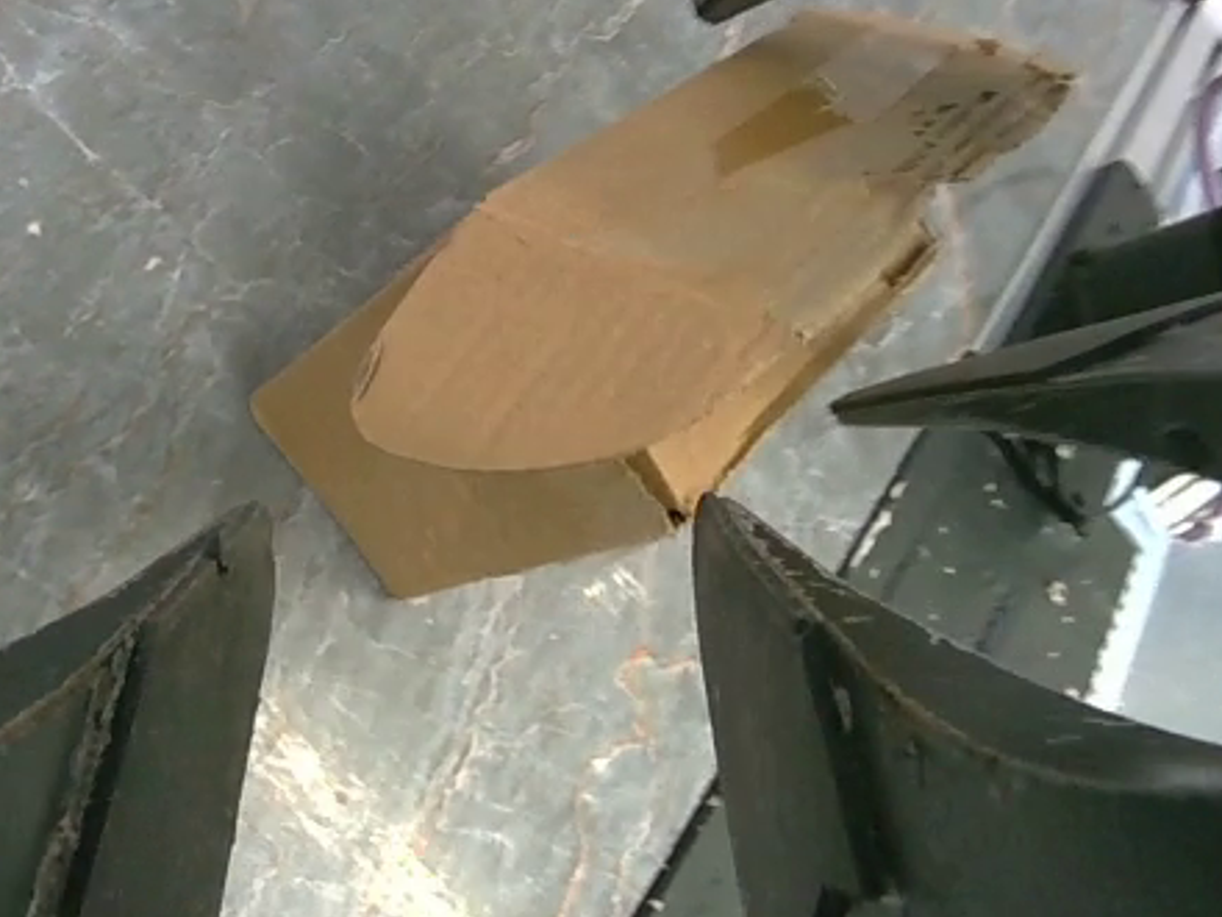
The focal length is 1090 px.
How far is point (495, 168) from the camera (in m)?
0.313
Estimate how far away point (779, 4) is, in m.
0.409
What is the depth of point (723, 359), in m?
0.144
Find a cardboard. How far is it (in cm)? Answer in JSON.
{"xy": [545, 390], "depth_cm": 15.1}
